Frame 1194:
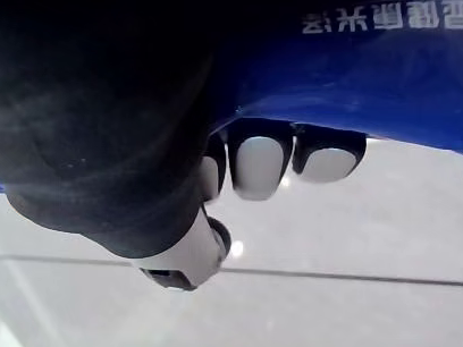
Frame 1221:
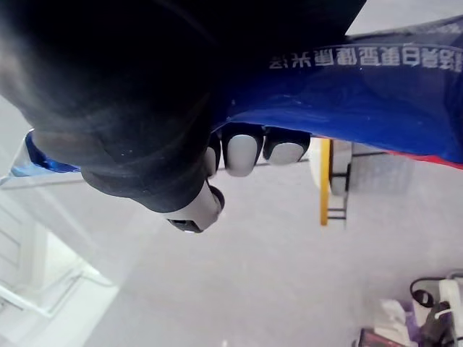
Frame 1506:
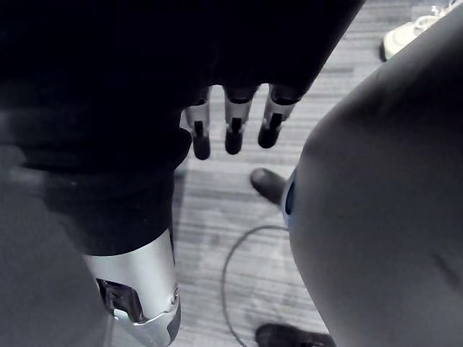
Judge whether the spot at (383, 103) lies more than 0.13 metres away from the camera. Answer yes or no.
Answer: No.
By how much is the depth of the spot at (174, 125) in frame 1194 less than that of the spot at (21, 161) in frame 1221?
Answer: 0.036 metres.
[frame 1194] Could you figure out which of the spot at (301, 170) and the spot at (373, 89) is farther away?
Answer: The spot at (301, 170).
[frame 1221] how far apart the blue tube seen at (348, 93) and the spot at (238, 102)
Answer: ~0.036 metres.
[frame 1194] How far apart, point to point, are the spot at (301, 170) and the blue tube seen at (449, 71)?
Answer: ~0.052 metres.
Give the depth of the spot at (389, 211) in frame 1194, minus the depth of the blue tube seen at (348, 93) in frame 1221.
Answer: 0.374 metres.
